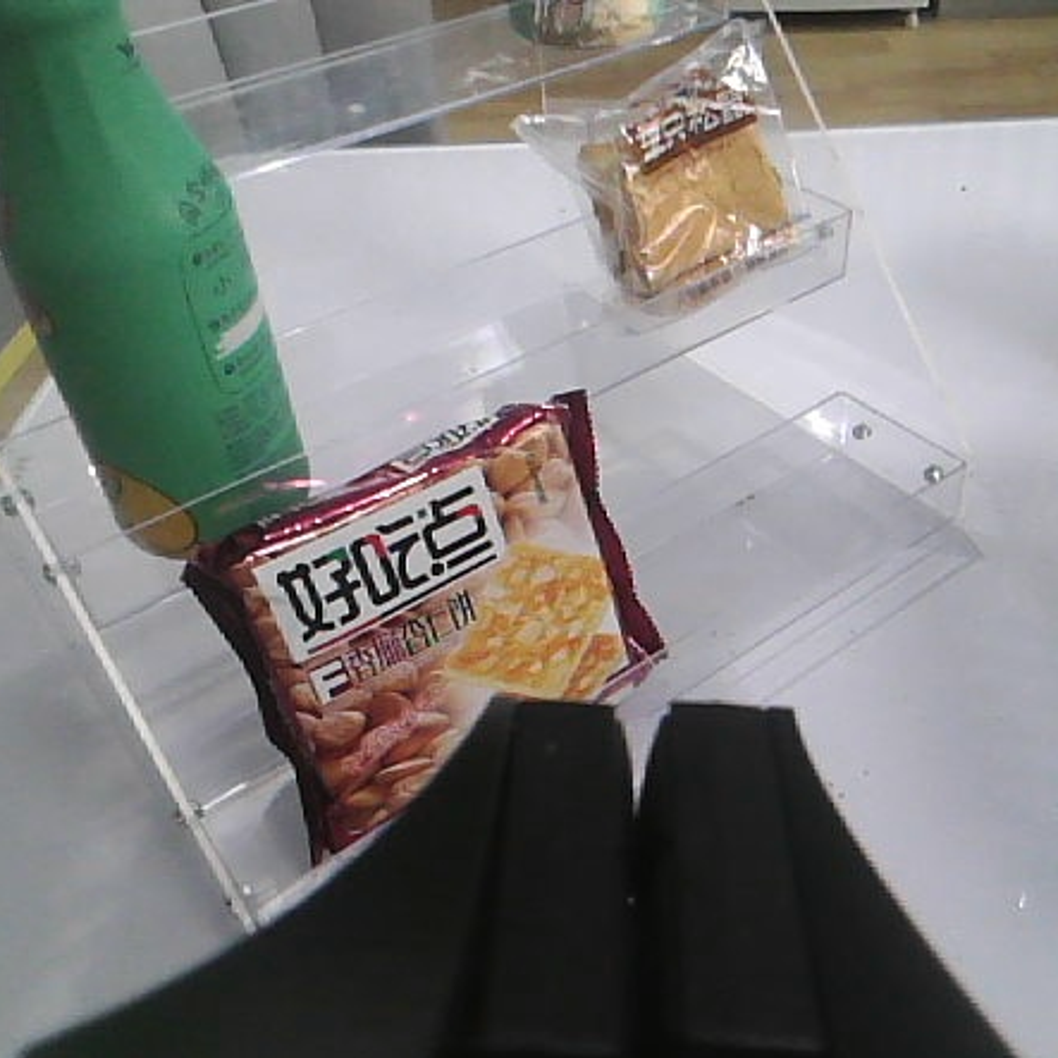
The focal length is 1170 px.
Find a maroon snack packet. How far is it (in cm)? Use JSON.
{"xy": [435, 631], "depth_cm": 38.9}
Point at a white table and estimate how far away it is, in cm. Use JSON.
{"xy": [1020, 717], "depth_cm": 45.3}
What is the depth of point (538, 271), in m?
0.736
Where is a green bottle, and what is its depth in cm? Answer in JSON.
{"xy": [130, 266], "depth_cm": 32.4}
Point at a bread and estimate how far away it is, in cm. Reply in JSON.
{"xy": [693, 192], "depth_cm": 46.9}
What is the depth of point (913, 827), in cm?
41.7
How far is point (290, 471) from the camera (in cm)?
38.4
